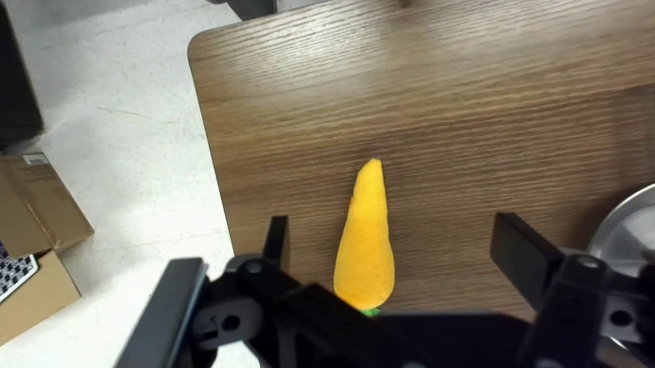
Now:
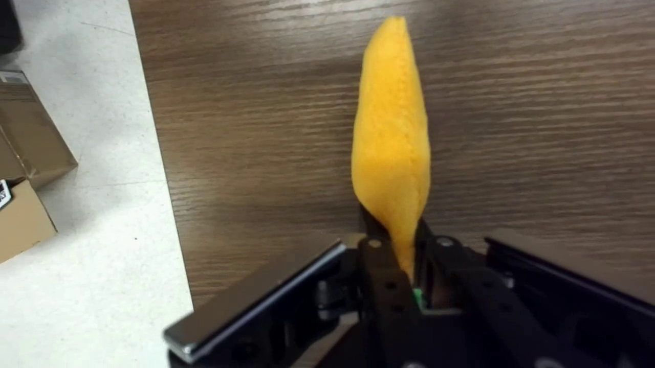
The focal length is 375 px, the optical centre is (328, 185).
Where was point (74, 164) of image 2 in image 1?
[91, 232]
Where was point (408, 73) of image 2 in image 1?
[378, 202]
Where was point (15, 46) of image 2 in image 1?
[37, 132]
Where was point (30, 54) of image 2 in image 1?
[51, 137]
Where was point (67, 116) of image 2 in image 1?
[84, 189]
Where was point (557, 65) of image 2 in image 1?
[457, 185]
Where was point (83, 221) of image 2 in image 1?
[100, 283]
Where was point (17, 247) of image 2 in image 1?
[43, 313]
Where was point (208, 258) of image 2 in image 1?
hidden
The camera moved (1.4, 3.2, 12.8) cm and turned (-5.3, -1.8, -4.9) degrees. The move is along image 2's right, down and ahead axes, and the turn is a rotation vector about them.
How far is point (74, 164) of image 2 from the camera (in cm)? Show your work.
Same point in image 1: (91, 232)
Lens distortion: small
Corrected for the turn = (91, 232) rotated by (5.3, 1.8, 4.9) degrees = (107, 177)
Disparity in x = 107 - 74 = 33 px
Pixels from centre = 107 - 328 = -221 px
Depth = (focal length * move right - pixels from centre * move ahead) / disparity = (375 * 1.4 - (-221) * 12.8) / 33 = (525 - (-2828.8)) / 33 = 3353.8 / 33 = 101.6 cm
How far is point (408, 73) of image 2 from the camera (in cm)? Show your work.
Same point in image 1: (378, 202)
Lens distortion: small
Corrected for the turn = (378, 202) rotated by (5.3, 1.8, 4.9) degrees = (390, 172)
Disparity in y = 172 - 73 = 99 px
Pixels from centre = 172 - 185 = -13 px
Depth = (focal length * move down - pixels from centre * move ahead) / disparity = (375 * 3.2 - (-13) * 12.8) / 99 = (1200 - (-166.4)) / 99 = 1366.4 / 99 = 13.8 cm
